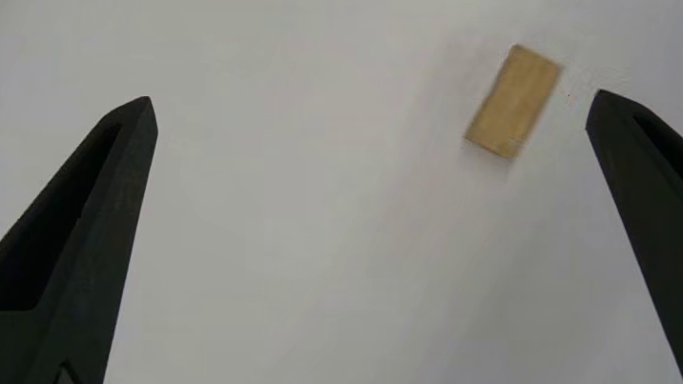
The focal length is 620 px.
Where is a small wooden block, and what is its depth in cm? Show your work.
Pixel: (513, 104)
Edges: (488, 149), (538, 55)
Apparent size = sqrt((538 - 488)^2 + (149 - 55)^2) = 106 px
Actual size: about 5.9 cm
Distance = focal length * actual size / apparent size = 620 * 5.9 / 106 = 34.5 cm
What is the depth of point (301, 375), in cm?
38.7
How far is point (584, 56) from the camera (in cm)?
36.7
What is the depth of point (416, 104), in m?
0.38
